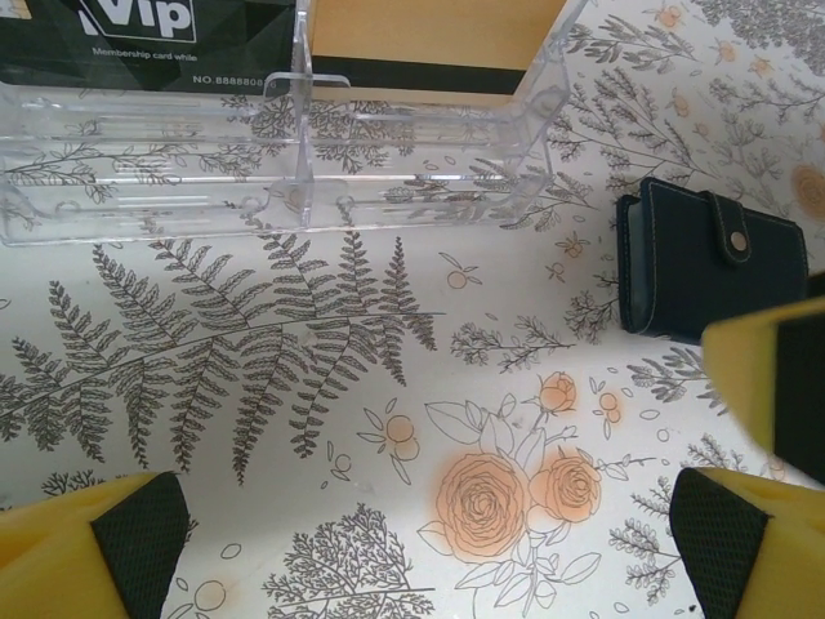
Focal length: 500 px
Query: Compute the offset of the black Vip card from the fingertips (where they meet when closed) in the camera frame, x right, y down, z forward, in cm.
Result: [-7.9, -11.7, 6.2]
